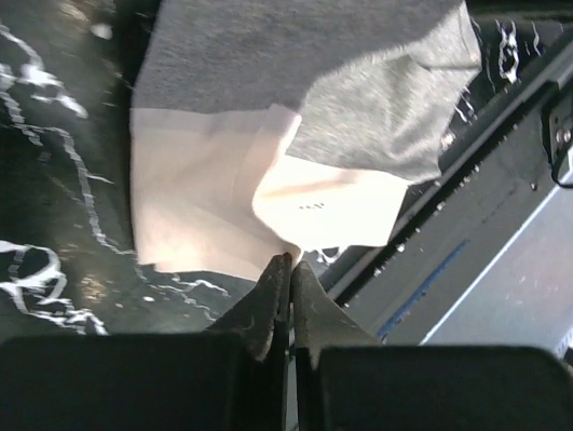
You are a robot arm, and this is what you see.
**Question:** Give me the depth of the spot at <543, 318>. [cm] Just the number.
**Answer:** 56.6

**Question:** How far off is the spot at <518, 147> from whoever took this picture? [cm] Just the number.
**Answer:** 37.8

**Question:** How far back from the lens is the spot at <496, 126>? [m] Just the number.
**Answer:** 0.367

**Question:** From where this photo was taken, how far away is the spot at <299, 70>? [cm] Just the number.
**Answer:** 13.8

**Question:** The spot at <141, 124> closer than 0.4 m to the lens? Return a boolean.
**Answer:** True

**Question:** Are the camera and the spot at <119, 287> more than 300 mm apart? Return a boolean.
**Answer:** False

